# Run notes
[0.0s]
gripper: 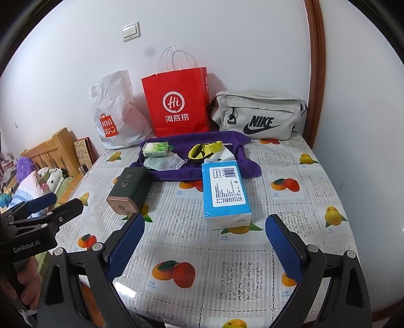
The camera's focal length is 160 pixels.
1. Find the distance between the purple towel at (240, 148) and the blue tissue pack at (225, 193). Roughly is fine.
204 millimeters
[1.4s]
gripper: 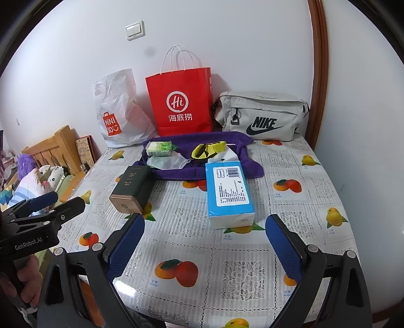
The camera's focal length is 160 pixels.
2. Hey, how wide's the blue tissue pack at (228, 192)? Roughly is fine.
86 millimeters
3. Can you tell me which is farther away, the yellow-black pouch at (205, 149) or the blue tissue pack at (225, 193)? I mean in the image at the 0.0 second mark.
the yellow-black pouch
